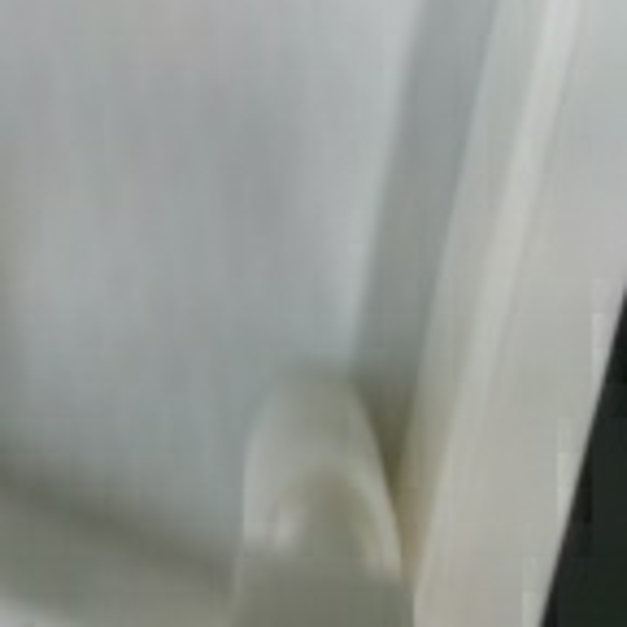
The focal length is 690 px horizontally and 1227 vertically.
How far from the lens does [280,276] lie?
0.508ft

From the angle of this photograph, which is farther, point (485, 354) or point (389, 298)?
point (389, 298)

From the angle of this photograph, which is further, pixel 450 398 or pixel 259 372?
pixel 259 372

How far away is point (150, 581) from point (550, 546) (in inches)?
3.38

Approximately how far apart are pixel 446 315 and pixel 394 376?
0.068 feet

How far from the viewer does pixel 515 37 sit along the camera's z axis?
0.438 ft

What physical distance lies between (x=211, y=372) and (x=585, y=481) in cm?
9.3

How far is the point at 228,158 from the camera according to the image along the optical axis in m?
0.149

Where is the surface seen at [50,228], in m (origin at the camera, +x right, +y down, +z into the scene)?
(-0.057, -0.010, 0.148)

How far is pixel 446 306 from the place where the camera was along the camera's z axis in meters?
0.146

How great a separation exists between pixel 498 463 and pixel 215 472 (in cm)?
6.5

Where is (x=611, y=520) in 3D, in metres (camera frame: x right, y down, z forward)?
(0.075, 0.029, 0.176)

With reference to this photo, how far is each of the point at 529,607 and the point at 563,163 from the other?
5.4 cm

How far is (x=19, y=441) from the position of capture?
0.156 meters

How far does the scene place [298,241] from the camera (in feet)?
0.505

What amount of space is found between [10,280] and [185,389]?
4.0cm

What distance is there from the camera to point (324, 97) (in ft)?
0.485

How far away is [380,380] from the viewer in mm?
161

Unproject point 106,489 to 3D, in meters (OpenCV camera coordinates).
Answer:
(-0.049, 0.023, 0.160)

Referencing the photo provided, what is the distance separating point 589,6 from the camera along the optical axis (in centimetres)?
12.3
